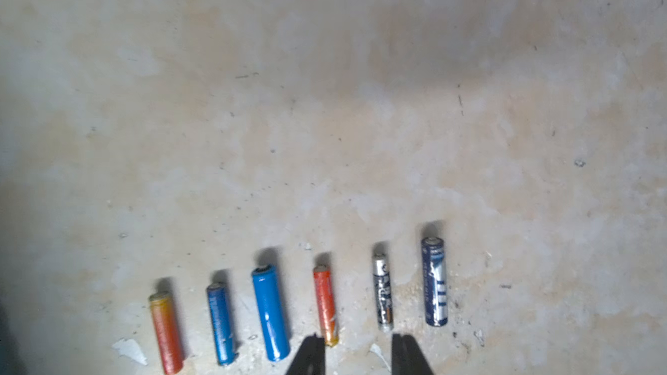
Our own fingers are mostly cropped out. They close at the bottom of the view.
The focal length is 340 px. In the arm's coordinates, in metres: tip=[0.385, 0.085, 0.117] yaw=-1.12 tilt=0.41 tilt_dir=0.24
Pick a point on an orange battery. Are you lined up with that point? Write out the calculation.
Orange battery: at (162, 302)
Going straight down, the gripper lands at: (328, 245)
Error right in the picture ≈ -0.092 m
Error up in the picture ≈ -0.027 m
Picture right, in the arm's axes = (cos(yaw), sin(yaw)) = (cos(-1.12), sin(-1.12)) = (0.436, -0.900)
Picture up, in the arm's axes = (-sin(yaw), cos(yaw)) = (0.900, 0.436)
Move = error right × picture right + error up × picture up = -0.092 × (0.436, -0.900) + (-0.027) × (0.900, 0.436) = (-0.064, 0.071) m
Goal = tip + move = (0.385, 0.085) + (-0.064, 0.071) = (0.321, 0.156) m
Distance to move = √((-0.064)² + 0.071²) = 0.096 m
Lined up (within 0.02 m)? 0.096 ≥ 0.02, so no
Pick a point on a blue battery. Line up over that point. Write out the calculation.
Blue battery: at (265, 275)
Going straight down, the gripper lands at: (328, 245)
Error right in the picture ≈ -0.035 m
Error up in the picture ≈ -0.012 m
Picture right, in the arm's axes = (cos(yaw), sin(yaw)) = (cos(-1.12), sin(-1.12)) = (0.436, -0.900)
Picture up, in the arm's axes = (-sin(yaw), cos(yaw)) = (0.900, 0.436)
Move = error right × picture right + error up × picture up = -0.035 × (0.436, -0.900) + (-0.012) × (0.900, 0.436) = (-0.026, 0.026) m
Goal = tip + move = (0.385, 0.085) + (-0.026, 0.026) = (0.359, 0.111) m
Distance to move = √((-0.026)² + 0.026²) = 0.037 m
Lined up to begin with (within 0.02 m)? 0.037 ≥ 0.02, so no
